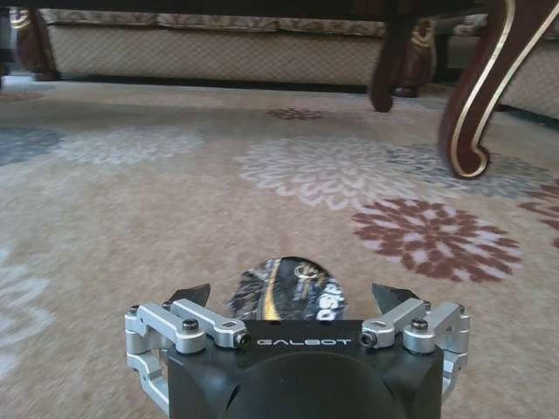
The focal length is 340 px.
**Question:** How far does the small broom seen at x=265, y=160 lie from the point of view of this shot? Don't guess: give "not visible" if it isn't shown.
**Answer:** not visible

